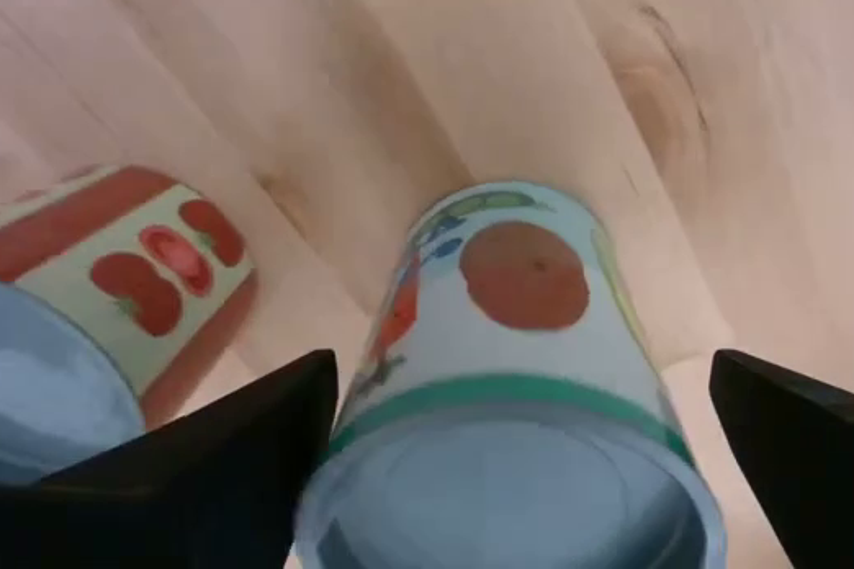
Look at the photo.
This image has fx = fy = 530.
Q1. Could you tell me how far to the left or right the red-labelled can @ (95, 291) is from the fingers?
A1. 8.6cm left

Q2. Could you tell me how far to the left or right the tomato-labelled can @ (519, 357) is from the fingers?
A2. 0.5cm left

